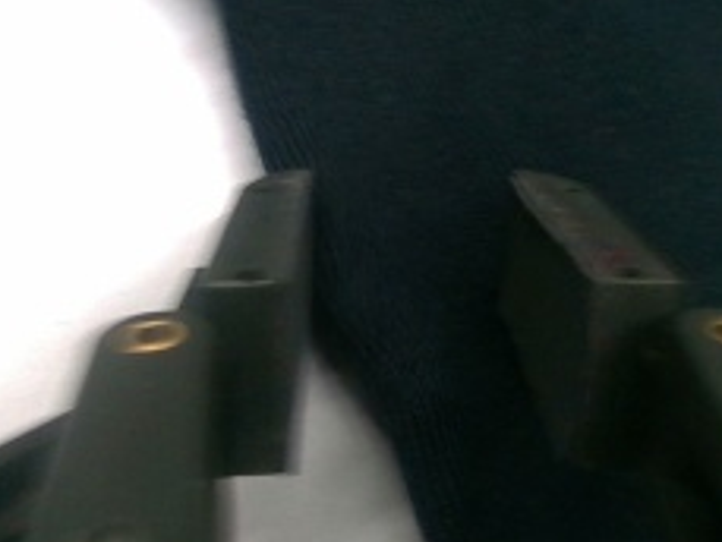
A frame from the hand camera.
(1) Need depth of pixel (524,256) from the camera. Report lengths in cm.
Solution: 9.6 cm
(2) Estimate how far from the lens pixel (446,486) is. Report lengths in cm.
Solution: 9.3 cm
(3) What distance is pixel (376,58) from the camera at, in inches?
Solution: 4.7 in
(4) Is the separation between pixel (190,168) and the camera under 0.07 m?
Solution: no
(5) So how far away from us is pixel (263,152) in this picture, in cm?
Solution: 11.2 cm
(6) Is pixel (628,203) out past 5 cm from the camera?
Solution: yes
